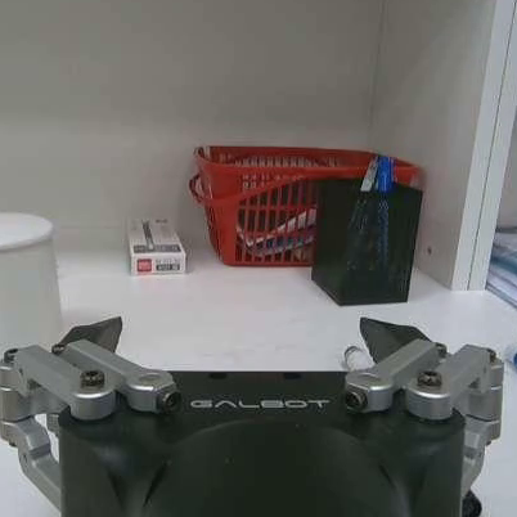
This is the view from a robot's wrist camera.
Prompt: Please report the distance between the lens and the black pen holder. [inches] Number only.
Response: 17.9

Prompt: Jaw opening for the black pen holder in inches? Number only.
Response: 3.6

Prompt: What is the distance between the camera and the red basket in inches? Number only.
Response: 20.2

